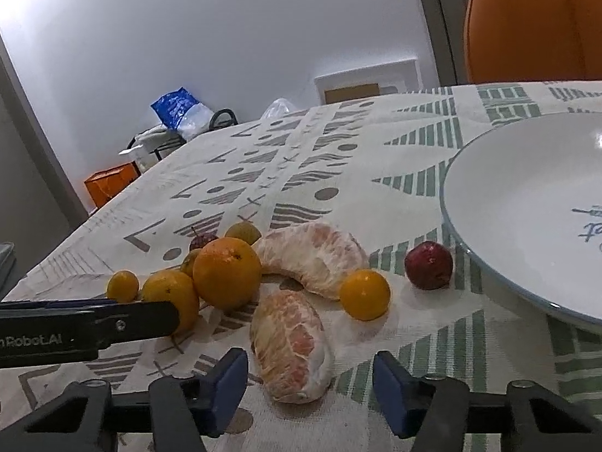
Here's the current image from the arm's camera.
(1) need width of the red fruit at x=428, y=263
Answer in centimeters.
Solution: I'd put it at 2.5 centimeters.
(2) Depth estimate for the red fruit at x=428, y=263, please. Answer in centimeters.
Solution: The camera is 19.8 centimeters from the red fruit at x=428, y=263.
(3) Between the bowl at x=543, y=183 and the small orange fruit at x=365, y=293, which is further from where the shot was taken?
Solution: The bowl is the more distant one.
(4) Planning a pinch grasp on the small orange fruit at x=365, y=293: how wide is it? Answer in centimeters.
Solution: roughly 2.6 centimeters
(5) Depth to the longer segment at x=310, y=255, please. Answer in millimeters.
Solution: Maybe 242 millimeters.
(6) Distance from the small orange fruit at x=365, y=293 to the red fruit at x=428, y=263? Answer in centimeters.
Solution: Looks like 3.6 centimeters.
